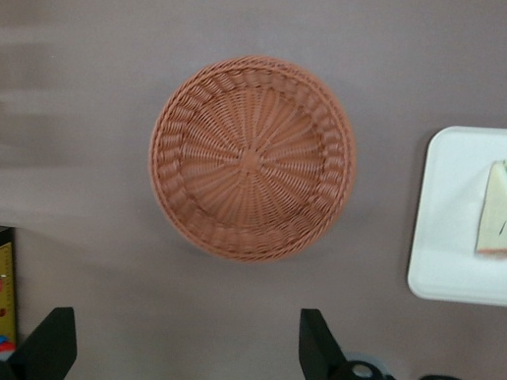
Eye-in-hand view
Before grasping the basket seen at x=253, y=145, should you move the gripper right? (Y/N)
Y

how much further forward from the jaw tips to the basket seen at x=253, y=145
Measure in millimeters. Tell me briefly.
Estimated 427 millimeters.

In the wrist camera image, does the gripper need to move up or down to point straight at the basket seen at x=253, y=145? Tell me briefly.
Up, as the camera sees it.

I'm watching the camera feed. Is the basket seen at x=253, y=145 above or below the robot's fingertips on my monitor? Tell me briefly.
In the shot, the basket seen at x=253, y=145 is above the robot's fingertips.

